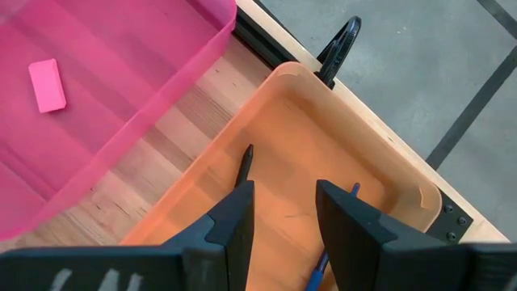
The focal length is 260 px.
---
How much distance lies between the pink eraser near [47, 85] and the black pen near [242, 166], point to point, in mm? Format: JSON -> {"result_mm": 202}
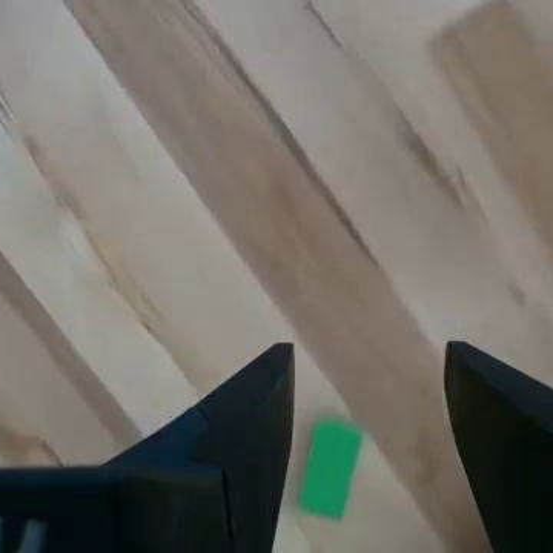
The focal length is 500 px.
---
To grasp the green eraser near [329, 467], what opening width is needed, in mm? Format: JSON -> {"result_mm": 21}
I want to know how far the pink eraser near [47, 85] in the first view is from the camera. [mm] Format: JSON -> {"result_mm": 248}
